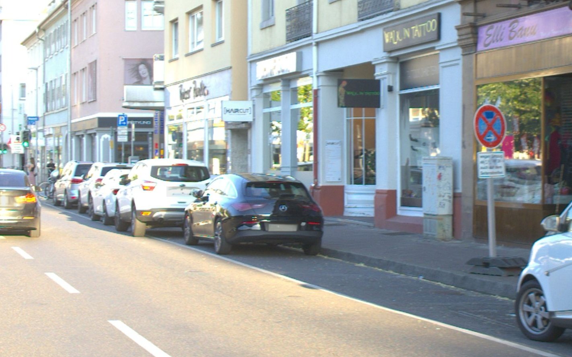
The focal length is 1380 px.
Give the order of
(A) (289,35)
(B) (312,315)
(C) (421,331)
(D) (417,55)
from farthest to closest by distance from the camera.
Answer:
(A) (289,35) > (D) (417,55) > (B) (312,315) > (C) (421,331)

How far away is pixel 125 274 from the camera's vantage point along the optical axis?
19328 mm

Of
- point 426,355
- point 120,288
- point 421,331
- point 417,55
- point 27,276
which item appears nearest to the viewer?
point 426,355

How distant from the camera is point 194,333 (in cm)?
1267

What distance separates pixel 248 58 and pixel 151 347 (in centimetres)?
3119

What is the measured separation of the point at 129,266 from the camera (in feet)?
68.0

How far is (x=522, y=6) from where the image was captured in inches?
884

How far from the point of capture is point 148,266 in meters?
20.9

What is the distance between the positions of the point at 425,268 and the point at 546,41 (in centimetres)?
441

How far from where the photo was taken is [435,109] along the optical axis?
29.1 m

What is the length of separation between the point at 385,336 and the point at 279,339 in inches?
39.0

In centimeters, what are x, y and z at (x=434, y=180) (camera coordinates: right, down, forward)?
(311, 3, 2894)

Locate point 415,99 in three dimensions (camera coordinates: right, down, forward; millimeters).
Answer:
(2713, -1641, 28827)

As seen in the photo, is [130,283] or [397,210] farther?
[397,210]

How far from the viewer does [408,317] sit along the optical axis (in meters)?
14.5

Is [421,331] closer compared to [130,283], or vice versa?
[421,331]

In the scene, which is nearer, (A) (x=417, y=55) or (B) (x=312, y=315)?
(B) (x=312, y=315)

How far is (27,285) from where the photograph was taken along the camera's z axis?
1739 cm

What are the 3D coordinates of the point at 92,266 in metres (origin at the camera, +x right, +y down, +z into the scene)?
(-2.90, 1.30, 20.58)

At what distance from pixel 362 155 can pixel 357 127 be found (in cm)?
68

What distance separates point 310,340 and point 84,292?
4889mm

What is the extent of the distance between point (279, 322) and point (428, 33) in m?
14.1

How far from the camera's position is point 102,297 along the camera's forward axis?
1592 cm
